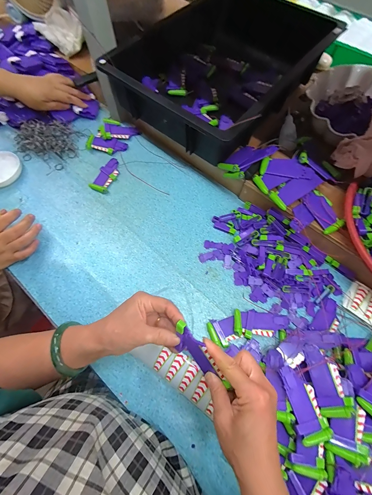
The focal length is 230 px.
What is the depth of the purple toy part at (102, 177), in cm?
50.9
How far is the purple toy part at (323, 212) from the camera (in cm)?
40.1
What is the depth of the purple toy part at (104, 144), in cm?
53.6
